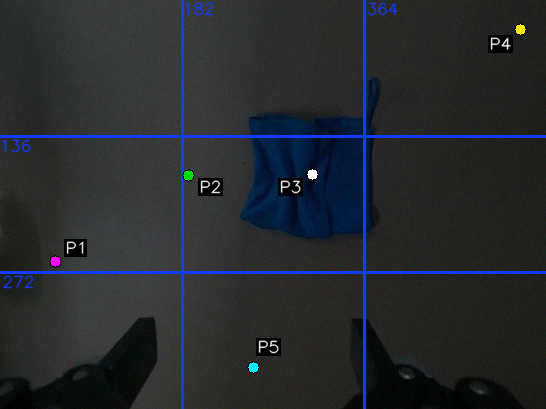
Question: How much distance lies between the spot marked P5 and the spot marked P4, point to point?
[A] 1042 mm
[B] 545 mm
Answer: [B]

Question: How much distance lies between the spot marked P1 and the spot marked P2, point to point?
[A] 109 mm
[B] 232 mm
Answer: [B]

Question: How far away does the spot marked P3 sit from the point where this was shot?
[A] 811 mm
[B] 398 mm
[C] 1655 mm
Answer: [B]

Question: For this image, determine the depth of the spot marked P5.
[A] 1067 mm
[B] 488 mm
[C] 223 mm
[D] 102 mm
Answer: [B]

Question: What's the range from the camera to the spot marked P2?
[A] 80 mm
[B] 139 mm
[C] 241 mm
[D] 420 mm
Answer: [D]

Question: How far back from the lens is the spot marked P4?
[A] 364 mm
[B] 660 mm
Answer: [A]

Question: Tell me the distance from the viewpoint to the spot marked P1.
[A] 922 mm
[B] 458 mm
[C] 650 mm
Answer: [B]

